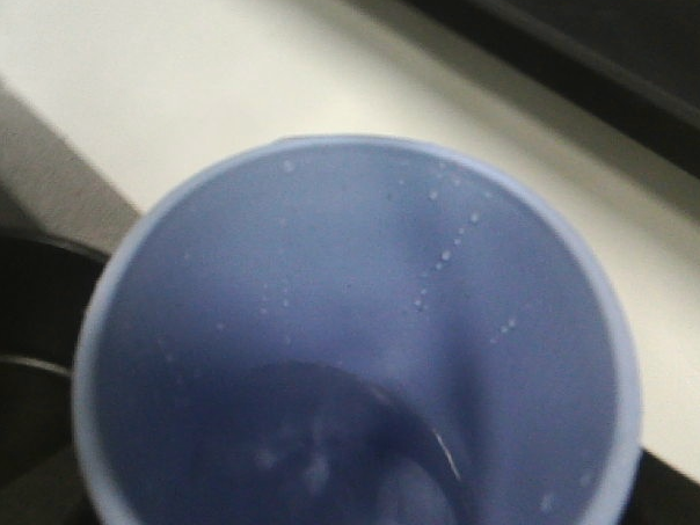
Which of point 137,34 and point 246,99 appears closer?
point 246,99

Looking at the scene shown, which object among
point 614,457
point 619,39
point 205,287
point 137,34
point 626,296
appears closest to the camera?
point 614,457

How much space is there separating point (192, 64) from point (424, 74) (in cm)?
21.0

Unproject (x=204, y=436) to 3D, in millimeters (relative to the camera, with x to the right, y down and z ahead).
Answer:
(-31, 37, 121)

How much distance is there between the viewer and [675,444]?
0.344 meters

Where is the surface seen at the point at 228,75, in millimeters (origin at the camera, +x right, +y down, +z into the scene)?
(-97, -149, 455)

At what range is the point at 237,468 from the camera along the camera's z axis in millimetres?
79

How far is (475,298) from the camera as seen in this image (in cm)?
12.5

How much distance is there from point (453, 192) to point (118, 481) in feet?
0.264

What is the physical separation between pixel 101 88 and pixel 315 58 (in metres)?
0.239

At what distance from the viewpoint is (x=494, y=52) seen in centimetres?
29.1

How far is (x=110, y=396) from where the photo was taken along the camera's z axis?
84 mm

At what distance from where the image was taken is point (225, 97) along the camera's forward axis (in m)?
0.462

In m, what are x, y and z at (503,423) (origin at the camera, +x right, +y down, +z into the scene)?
(0.032, 0.033, 0.120)

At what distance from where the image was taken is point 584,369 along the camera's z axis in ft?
0.340

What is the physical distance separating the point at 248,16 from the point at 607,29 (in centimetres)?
26.6

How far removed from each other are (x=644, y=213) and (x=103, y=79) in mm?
466

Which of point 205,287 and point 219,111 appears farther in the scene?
point 219,111

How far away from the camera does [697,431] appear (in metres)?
0.336

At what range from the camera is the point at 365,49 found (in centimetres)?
38.9

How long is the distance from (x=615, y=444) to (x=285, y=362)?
0.082 metres

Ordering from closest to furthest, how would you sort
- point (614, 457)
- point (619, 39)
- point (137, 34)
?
point (614, 457)
point (619, 39)
point (137, 34)

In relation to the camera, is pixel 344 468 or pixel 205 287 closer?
pixel 205 287
